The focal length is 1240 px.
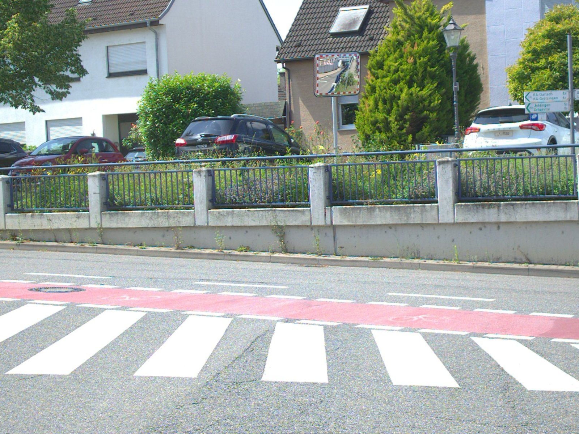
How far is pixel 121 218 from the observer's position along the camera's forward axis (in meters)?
25.9

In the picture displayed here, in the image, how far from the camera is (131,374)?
960 centimetres

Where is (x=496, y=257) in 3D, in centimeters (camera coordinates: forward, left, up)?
(2252, -377, -73)

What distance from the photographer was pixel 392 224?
2330 cm

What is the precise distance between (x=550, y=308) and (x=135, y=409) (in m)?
8.94

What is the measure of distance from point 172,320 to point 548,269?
1007cm

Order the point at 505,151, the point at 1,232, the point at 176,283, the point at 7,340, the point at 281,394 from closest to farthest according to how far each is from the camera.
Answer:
the point at 281,394, the point at 7,340, the point at 176,283, the point at 505,151, the point at 1,232

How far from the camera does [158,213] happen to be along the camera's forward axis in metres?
25.5

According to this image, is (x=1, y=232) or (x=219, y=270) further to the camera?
(x=1, y=232)

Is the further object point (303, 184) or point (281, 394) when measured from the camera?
point (303, 184)

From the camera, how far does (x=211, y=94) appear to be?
39696 mm

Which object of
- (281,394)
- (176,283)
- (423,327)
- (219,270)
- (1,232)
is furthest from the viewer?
(1,232)

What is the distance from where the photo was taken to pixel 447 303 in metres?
16.2

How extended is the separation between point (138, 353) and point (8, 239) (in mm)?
17069

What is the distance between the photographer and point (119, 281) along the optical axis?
18.4 meters

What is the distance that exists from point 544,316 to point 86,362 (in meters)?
6.63

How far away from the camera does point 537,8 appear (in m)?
42.3

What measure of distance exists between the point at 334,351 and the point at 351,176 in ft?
42.1

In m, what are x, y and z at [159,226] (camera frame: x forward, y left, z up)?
(25.51, 2.68, -0.20)

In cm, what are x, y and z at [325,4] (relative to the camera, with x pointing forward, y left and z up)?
(4856, -142, 827)

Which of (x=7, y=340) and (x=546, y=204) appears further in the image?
(x=546, y=204)

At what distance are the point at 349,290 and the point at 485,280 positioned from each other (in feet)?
11.3

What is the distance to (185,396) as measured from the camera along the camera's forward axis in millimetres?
8784
